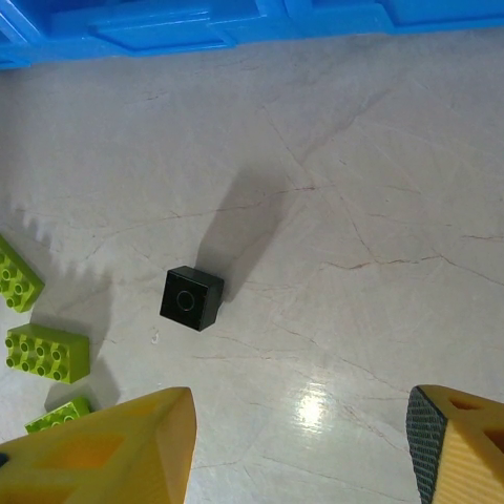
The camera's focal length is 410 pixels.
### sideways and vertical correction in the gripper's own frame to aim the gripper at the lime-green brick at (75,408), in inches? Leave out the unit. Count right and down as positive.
[-6.9, 7.0]

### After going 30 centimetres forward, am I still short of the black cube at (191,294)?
nope

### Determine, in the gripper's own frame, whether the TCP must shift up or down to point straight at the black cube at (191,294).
down

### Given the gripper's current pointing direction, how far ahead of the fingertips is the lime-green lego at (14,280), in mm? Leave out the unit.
214

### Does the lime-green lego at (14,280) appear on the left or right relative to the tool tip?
left

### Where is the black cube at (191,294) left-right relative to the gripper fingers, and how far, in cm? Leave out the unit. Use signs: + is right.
-6.7

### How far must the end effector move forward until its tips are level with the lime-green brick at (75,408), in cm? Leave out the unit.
16.5

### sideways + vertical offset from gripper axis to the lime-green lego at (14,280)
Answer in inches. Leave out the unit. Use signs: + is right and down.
[-8.9, 3.6]

